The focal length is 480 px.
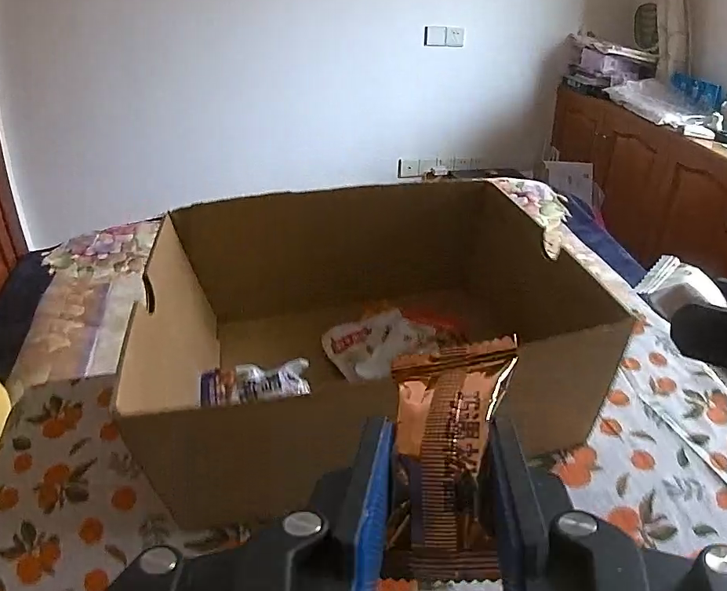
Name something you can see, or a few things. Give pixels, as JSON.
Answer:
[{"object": "cardboard box", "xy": [369, 417]}]

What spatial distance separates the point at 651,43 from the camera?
1.730 m

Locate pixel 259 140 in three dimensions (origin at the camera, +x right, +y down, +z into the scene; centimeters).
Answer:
(-44.6, -63.6, 189.9)

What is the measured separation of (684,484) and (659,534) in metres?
0.054

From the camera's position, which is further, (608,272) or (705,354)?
(608,272)

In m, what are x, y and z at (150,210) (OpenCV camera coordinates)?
(-0.945, -0.367, 1.950)

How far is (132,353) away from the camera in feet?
0.834

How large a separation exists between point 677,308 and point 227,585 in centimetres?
14.3

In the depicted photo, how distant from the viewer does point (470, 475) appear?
103 millimetres

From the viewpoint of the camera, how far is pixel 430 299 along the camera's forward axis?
1.599 feet

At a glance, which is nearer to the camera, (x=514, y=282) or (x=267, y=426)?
(x=267, y=426)

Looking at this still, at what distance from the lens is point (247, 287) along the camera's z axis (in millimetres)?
449

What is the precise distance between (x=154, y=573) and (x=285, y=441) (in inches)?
7.06

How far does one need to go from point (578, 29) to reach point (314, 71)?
122.6 cm

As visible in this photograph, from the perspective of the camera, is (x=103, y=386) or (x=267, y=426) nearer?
(x=267, y=426)

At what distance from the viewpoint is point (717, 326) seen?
11.3 cm

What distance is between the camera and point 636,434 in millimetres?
331

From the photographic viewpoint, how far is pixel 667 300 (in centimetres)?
13.1
